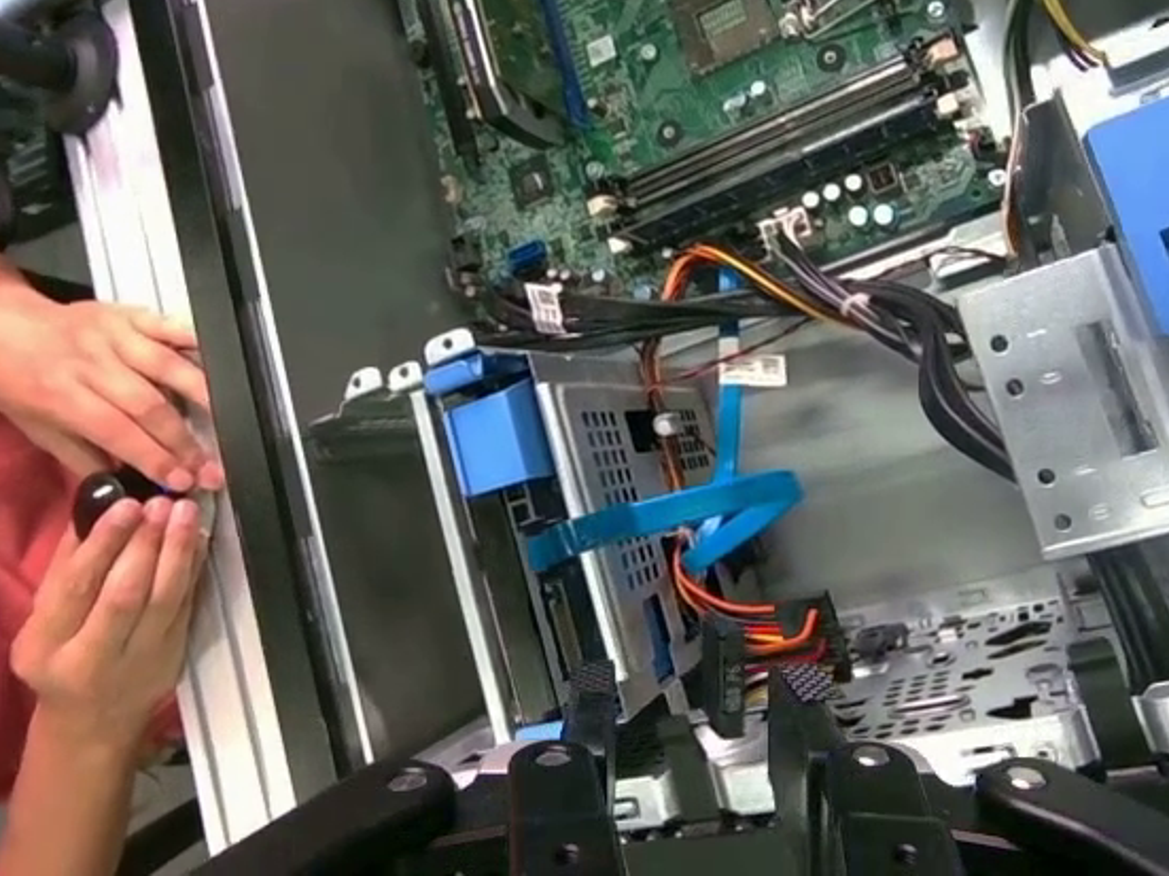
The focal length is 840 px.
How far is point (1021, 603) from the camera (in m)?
0.324
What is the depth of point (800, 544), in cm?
36.8
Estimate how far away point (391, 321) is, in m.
0.346
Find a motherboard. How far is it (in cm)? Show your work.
Location: (673, 49)
Edge pixels: (427, 100), (957, 1)
Size in the image = sqrt((957 - 427)**2 + (100 - 1)**2) = 539 px
Physical size ~ 25.7 cm
Distance = focal length * physical size / size in the image = 840 * 25.7 / 539 = 40.1 cm
